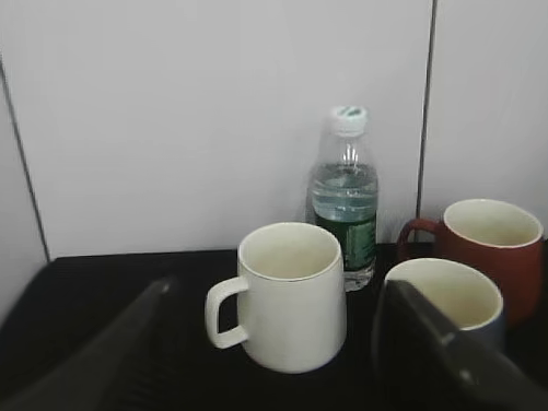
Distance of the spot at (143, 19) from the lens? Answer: 18.7 inches.
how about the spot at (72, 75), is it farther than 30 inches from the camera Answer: No.
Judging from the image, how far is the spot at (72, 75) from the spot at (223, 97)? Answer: 5.6 inches.
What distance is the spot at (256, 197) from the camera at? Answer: 21.6 inches.
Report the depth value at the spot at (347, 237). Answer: 18.8 inches.
